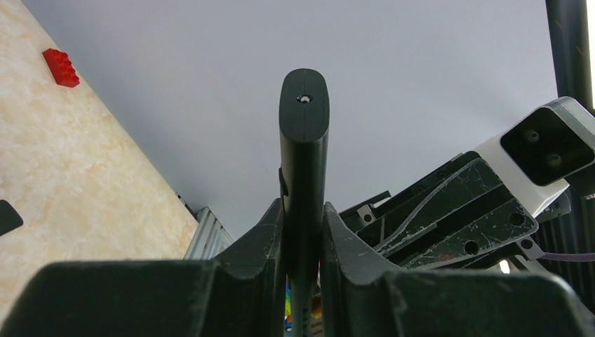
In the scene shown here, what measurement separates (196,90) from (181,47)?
0.319 feet

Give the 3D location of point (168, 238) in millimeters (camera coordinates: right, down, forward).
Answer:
(-284, 148, 639)

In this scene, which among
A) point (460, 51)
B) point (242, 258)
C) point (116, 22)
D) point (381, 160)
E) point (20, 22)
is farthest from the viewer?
point (381, 160)

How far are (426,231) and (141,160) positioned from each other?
65.7cm

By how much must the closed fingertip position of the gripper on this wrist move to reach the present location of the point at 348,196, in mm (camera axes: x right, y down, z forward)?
(127, 57, 695)

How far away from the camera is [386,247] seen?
0.551 feet

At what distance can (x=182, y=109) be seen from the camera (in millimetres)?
724

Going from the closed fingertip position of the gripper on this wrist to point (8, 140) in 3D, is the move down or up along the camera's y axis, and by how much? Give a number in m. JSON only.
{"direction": "up", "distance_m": 0.059}

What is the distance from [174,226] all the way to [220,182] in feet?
0.581

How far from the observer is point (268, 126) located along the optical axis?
750 mm

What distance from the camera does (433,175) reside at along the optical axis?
8.38 inches

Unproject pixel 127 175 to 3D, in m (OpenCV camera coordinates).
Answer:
(-0.354, 0.013, 0.608)

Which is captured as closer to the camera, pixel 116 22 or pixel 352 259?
pixel 352 259

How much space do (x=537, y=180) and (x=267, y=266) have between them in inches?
7.82

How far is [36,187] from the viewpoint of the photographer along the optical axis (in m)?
0.427

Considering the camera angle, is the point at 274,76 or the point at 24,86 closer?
the point at 24,86

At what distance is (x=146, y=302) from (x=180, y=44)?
0.736m

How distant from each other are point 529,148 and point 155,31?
709 mm

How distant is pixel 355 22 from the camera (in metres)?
0.655

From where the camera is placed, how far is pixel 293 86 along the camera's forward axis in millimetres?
89

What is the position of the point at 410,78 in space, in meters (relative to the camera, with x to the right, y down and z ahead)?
(0.254, -0.212, 0.709)

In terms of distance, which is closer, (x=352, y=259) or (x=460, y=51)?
(x=352, y=259)

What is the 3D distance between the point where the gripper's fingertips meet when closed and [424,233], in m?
0.079

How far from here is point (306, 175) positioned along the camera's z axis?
8.7cm

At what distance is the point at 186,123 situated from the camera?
0.738 m

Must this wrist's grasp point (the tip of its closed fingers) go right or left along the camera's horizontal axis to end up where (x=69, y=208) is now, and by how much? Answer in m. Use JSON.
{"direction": "left", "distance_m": 0.357}

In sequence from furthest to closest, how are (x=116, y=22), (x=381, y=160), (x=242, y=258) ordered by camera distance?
(x=381, y=160) → (x=116, y=22) → (x=242, y=258)
